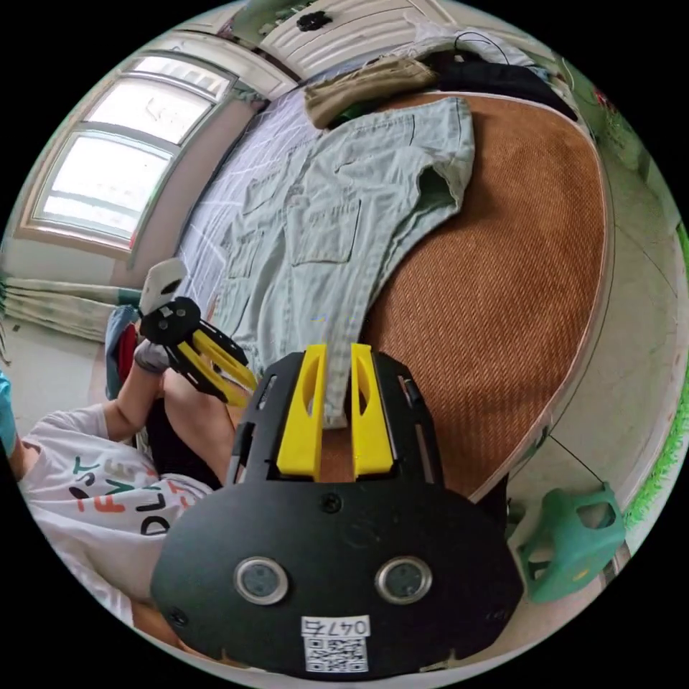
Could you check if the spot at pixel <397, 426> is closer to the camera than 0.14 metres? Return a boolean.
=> True
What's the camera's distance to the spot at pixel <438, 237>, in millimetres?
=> 174
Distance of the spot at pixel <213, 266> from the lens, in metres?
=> 0.494
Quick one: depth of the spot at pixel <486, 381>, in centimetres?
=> 14.2
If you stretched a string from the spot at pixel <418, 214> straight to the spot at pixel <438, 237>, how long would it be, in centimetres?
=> 3.7
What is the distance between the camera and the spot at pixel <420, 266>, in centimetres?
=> 18.2
